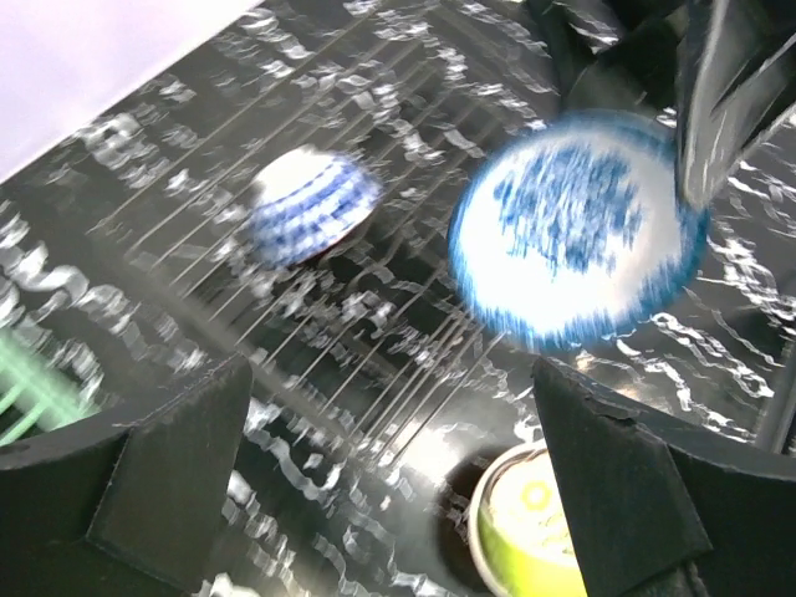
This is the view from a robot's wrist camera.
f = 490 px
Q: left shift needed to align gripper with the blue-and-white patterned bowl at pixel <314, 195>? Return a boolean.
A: true
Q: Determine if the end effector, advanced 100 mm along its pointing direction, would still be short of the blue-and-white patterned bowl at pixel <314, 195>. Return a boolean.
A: true
